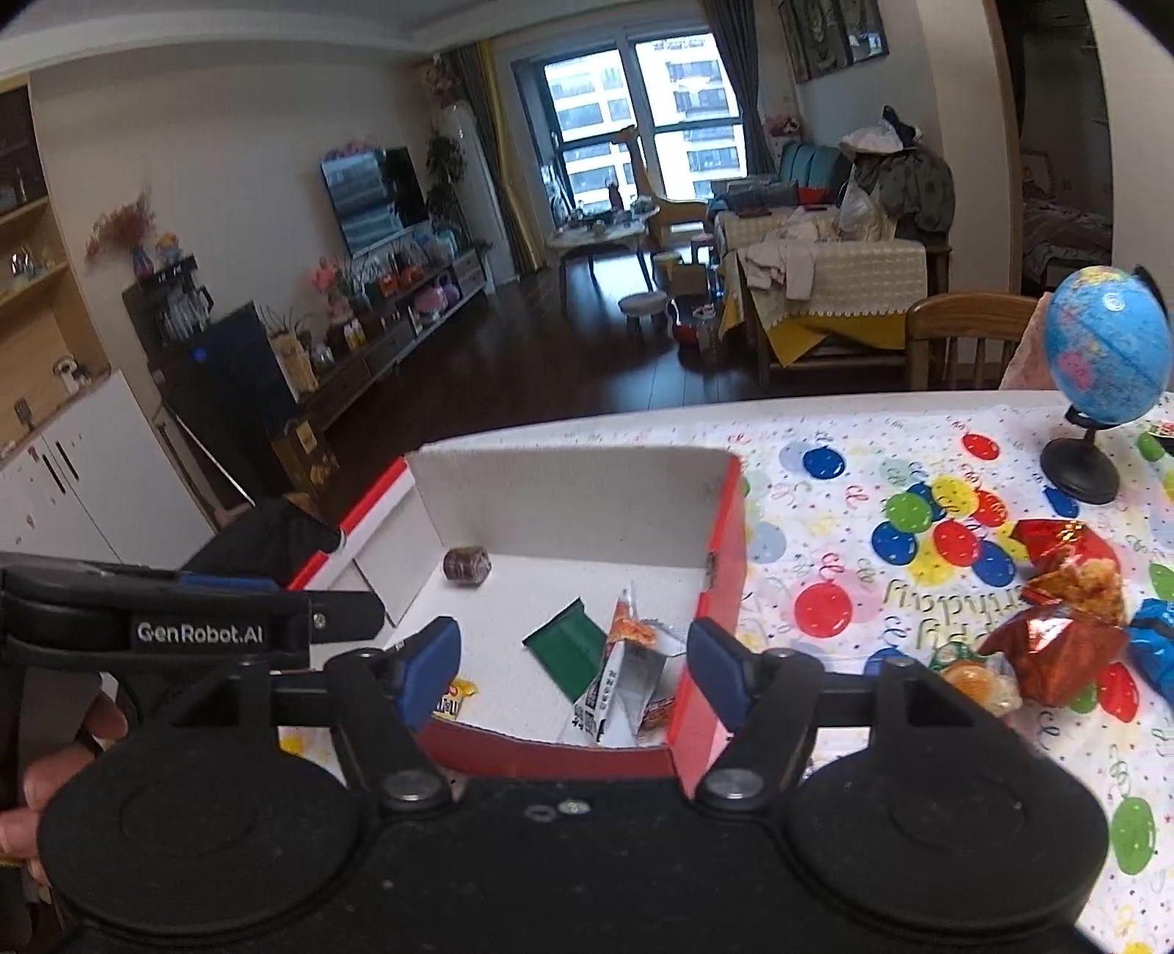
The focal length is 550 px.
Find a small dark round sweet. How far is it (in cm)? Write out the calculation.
Location: (467, 567)
Edge pixels: (442, 566), (491, 566)
Apparent size = 491 - 442 = 49 px
Physical size ~ 4.2 cm
Depth = focal length * physical size / apparent size = 550 * 4.2 / 49 = 47.1 cm
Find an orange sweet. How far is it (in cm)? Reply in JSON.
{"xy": [976, 679], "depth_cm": 24.0}
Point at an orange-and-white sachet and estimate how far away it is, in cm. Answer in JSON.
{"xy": [624, 661], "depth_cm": 28.7}
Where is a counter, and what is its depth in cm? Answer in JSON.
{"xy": [844, 441], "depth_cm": 49.8}
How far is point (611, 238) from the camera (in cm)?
308.4
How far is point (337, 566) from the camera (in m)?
0.377
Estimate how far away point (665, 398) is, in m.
2.219
